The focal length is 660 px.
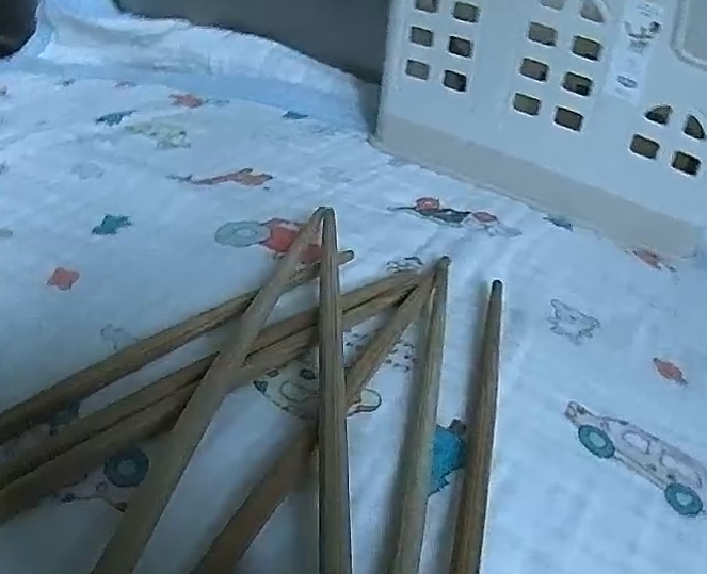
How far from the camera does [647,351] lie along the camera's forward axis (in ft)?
0.772

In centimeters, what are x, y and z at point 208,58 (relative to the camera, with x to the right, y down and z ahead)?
(-10.3, -17.4, 46.0)

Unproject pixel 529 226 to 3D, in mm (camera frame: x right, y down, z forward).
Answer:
(83, -31, 308)

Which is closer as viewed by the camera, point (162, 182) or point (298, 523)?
point (298, 523)

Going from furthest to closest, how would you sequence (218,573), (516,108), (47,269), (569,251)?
(516,108), (569,251), (47,269), (218,573)

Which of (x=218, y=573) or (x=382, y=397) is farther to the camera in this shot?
(x=382, y=397)

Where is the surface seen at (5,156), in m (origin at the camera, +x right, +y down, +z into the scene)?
(-0.190, -0.083, 0.329)

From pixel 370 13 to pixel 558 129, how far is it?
7.29 inches

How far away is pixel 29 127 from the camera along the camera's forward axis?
0.370 meters

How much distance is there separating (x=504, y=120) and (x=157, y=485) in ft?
0.828

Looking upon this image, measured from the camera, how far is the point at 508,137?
0.328m

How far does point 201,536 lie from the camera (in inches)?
5.62

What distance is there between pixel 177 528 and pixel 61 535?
29mm

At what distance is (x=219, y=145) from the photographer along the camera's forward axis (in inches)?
13.81

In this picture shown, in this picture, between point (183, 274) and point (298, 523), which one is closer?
point (298, 523)

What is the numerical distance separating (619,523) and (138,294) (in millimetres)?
173

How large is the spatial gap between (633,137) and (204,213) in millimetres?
203

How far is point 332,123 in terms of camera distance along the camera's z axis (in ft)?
1.321

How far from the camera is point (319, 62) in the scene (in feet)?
1.464

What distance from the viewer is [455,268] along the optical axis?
261mm

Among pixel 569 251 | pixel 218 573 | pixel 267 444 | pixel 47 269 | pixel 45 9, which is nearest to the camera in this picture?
pixel 218 573

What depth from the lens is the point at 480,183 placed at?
34.4 centimetres
